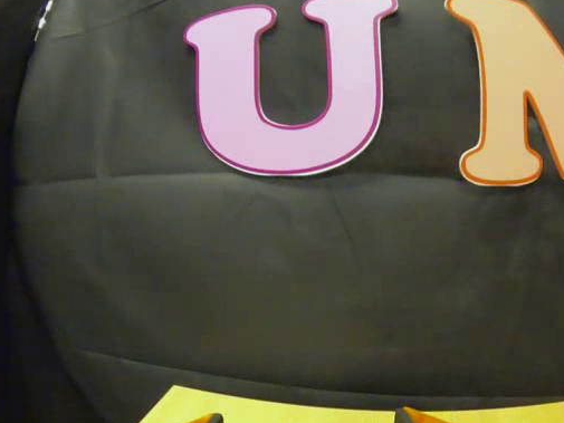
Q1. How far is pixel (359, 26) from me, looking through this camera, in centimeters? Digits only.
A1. 39.2

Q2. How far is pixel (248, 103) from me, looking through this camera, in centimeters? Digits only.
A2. 44.7

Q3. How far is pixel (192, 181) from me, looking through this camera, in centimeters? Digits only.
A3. 47.5

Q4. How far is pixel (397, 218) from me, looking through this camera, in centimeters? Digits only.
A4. 40.1

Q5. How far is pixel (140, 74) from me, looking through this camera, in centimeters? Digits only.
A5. 50.0

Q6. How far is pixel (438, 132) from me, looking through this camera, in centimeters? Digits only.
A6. 37.9

